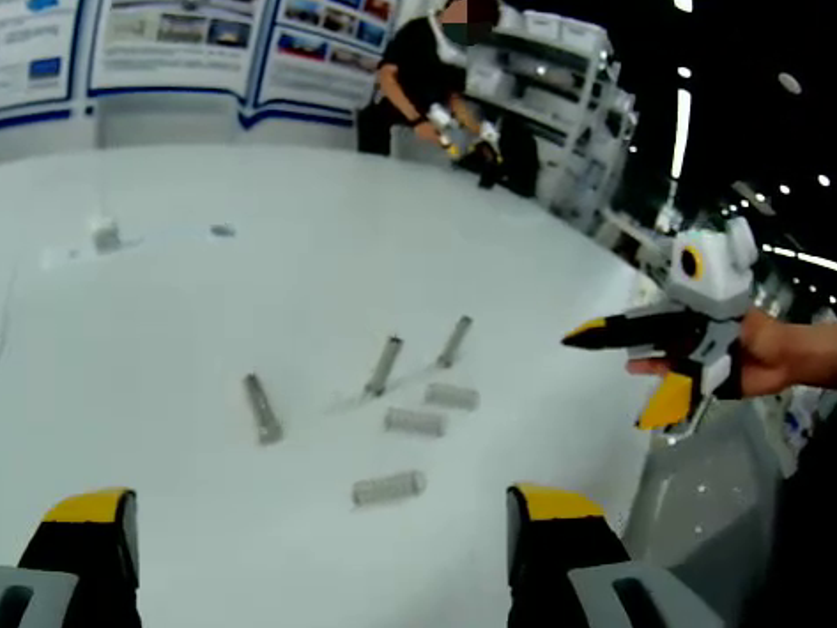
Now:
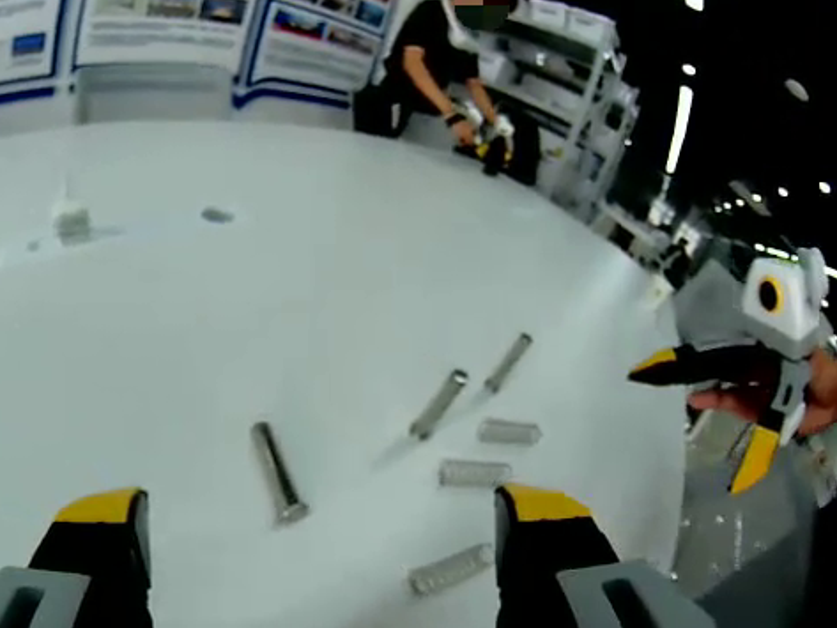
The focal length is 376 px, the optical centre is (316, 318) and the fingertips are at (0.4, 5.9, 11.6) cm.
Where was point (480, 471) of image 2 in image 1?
[420, 419]
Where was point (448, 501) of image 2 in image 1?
[392, 439]
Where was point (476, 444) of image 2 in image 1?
[422, 402]
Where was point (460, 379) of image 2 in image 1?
[395, 344]
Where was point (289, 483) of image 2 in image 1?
[268, 414]
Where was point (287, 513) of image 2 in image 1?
[265, 436]
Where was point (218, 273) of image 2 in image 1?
[225, 272]
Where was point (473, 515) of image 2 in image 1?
[412, 450]
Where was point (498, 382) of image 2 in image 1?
[449, 359]
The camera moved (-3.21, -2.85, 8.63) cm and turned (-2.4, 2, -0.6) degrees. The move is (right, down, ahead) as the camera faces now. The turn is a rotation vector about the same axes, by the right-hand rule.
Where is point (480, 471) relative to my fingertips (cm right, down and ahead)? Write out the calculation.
In image 1: (420, 419)
Lens distortion: too large to triangulate
Depth ≈ 21.5 cm
Right of the camera ≈ 10.7 cm
Down from the camera ≈ 10.0 cm
Offset = (right, down, depth) - fingertips = (10.7, 10.0, 21.5) - (0.4, 5.9, 11.6) = (10.3, 4.1, 9.9) cm
Between the fingers? no
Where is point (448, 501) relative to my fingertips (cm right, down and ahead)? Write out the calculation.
In image 1: (392, 439)
Lens distortion: too large to triangulate
Depth ≈ 20.2 cm
Right of the camera ≈ 8.1 cm
Down from the camera ≈ 11.3 cm
Offset = (right, down, depth) - fingertips = (8.1, 11.3, 20.2) - (0.4, 5.9, 11.6) = (7.7, 5.4, 8.6) cm
Between the fingers? no
